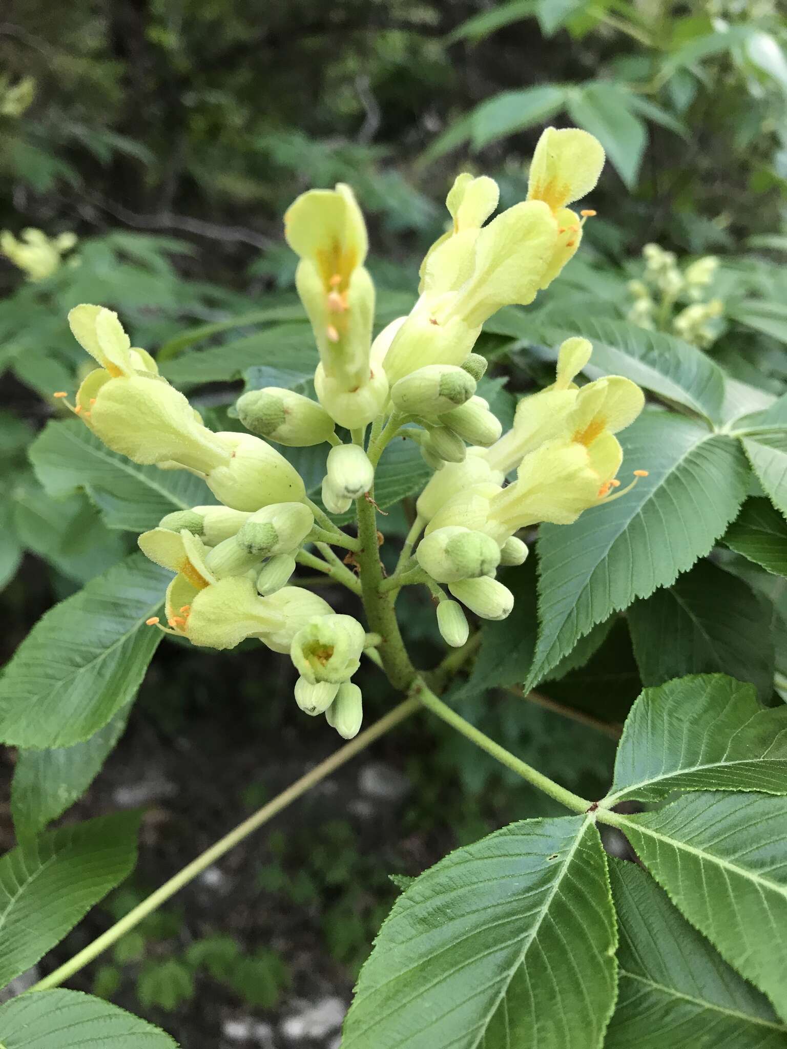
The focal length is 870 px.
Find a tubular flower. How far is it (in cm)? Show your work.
Position in the image: (337, 300)
Edges: (320, 191), (356, 426)
Size in the image = sqrt((356 - 320)**2 + (426 - 191)**2) = 238 px
Physical size ~ 2.6 cm
Distance from the camera = focal length * physical size / size in the image = 870 * 2.6 / 238 = 9.5 cm
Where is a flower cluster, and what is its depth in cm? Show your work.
Position in the image: (387, 397)
Edges: (152, 623), (601, 166)
Size in the image = sqrt((601 - 152)**2 + (623 - 166)**2) = 641 px
Physical size ~ 8.2 cm
Distance from the camera = focal length * physical size / size in the image = 870 * 8.2 / 641 = 11.1 cm
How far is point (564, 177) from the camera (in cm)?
11.3
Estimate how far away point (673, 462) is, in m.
0.136
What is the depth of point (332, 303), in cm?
9.3
